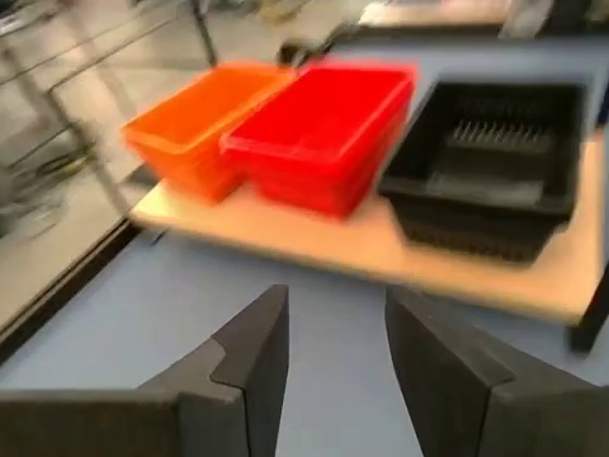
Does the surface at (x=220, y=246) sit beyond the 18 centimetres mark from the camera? Yes
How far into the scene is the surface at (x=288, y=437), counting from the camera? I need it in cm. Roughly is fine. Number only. 27
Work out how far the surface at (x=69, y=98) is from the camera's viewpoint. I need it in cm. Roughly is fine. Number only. 328
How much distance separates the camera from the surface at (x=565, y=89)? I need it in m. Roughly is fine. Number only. 0.30
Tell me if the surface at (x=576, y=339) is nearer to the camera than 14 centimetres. No
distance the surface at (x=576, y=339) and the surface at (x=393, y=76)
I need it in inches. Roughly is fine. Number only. 10
